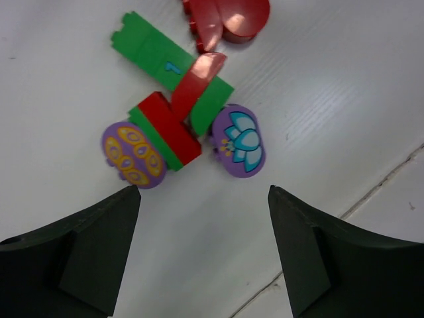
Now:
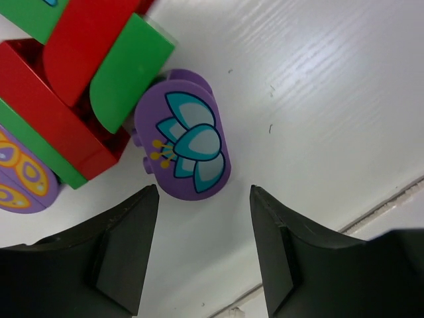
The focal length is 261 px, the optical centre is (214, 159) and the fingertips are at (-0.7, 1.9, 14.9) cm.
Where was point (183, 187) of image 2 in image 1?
[237, 168]
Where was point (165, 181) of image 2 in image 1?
[227, 164]
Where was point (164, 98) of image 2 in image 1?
[228, 115]
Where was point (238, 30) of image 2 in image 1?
[263, 80]
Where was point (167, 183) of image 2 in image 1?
[228, 166]
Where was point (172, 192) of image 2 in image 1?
[231, 172]
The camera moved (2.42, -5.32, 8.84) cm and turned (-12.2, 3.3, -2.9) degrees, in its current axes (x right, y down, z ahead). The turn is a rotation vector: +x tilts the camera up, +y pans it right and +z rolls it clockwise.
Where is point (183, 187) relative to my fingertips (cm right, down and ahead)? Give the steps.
Match in image 1: (237, 168)
Lens distortion: small
Without the rotation = (237, 168) rotated by (12.2, -3.3, 2.9) degrees = (223, 113)
Disparity in y = 113 - 187 = -74 px
Pixels from centre = 113 - 159 = -46 px
Depth = (focal length · move down - pixels from centre · move ahead) / disparity = (261 · (-5.32) - (-46) · 8.84) / (-74) = (-1388.52 - (-406.64)) / (-74) = -981.88 / (-74) = 13.3 cm
Right of the camera = (x - centre x) · depth / focal length = (183 - 214) · 13.3 / 261 = -1.6 cm
Down from the camera = (y - centre y) · depth / focal length = (187 - 159) · 13.3 / 261 = 1.4 cm
From the fingertips = (right, down, depth) - fingertips = (-1.6, 1.4, 13.3) - (-0.7, 1.9, 14.9) = (-0.9, -0.5, -1.6) cm
Between the fingers? maybe
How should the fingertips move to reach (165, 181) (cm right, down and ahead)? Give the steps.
Match in image 1: (227, 164)
Lens distortion: small
Without the rotation = (227, 164) rotated by (12.2, -3.3, 2.9) degrees = (213, 108)
Disparity in y = 108 - 181 = -73 px
Pixels from centre = 108 - 159 = -51 px
Depth = (focal length · move down - pixels from centre · move ahead) / disparity = (261 · (-5.32) - (-51) · 8.84) / (-73) = (-1388.52 - (-450.84)) / (-73) = -937.68 / (-73) = 12.8 cm
Right of the camera = (x - centre x) · depth / focal length = (165 - 214) · 12.8 / 261 = -2.4 cm
Down from the camera = (y - centre y) · depth / focal length = (181 - 159) · 12.8 / 261 = 1.1 cm
From the fingertips = (right, down, depth) - fingertips = (-2.4, 1.1, 12.8) - (-0.7, 1.9, 14.9) = (-1.7, -0.8, -2.1) cm
Between the fingers? no
